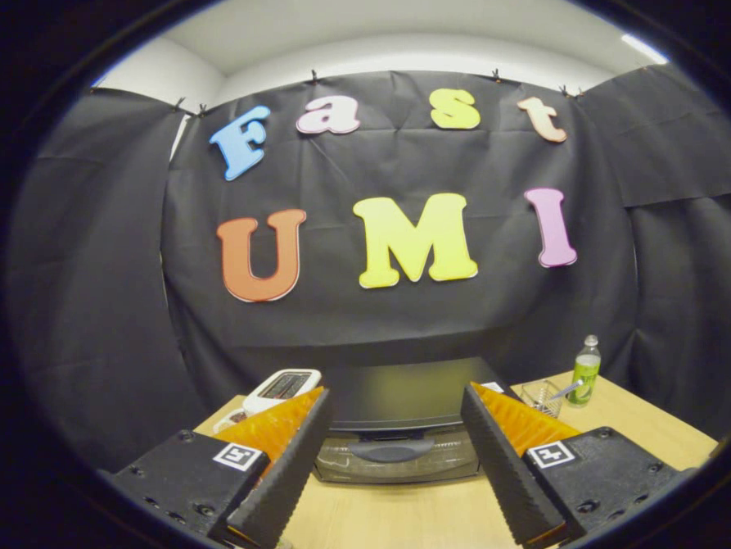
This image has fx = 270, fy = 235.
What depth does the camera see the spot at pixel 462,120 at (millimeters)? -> That's 852 mm.
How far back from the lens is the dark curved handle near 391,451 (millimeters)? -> It's roughly 256 mm from the lens.
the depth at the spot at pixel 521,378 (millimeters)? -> Maybe 701 mm.
